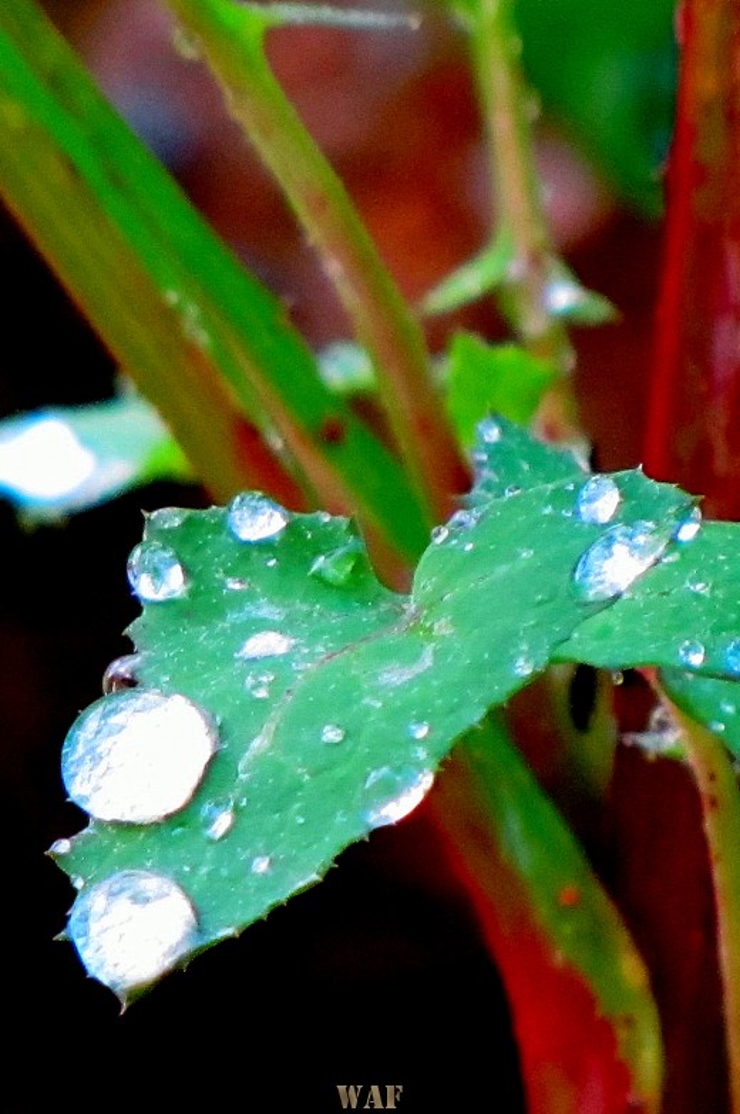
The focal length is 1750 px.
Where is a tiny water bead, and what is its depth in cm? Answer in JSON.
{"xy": [137, 756], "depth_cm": 5.5}
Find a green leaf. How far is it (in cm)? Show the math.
Pixel: (309, 695)
Edge pixels: (70, 929), (638, 473)
Size in the image = sqrt((638 - 70)**2 + (929 - 473)**2) = 728 px
Actual size ~ 2.3 cm
Distance = focal length * actual size / size in the image = 1750 * 2.3 / 728 = 5.5 cm
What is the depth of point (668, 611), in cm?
5.4
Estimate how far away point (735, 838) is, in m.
0.067
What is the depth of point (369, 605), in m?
0.060
